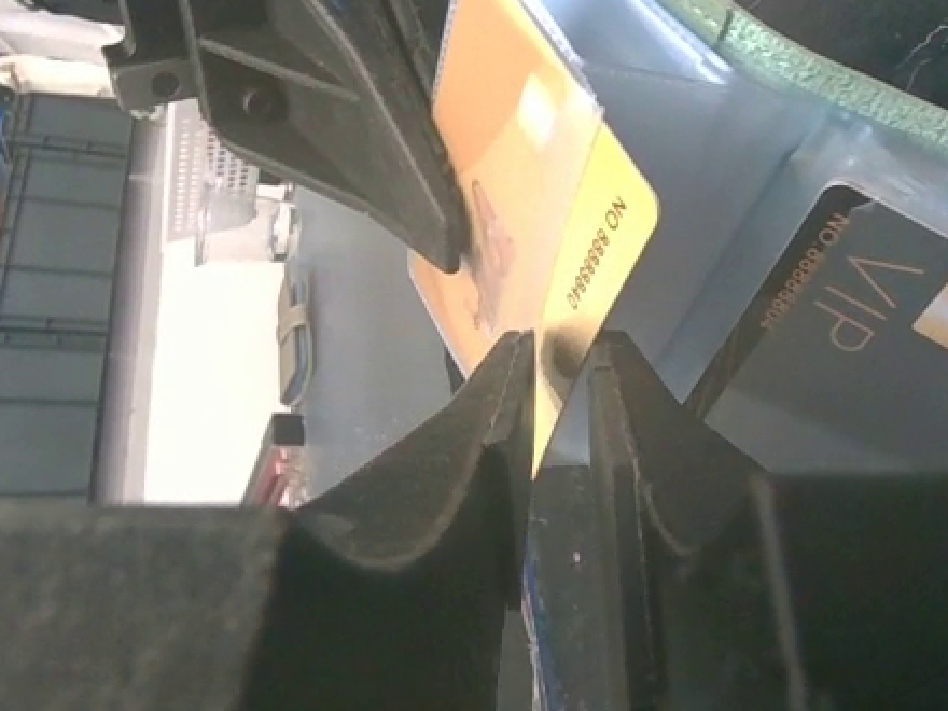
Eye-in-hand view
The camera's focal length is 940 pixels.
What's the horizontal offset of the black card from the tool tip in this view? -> right 50 millimeters
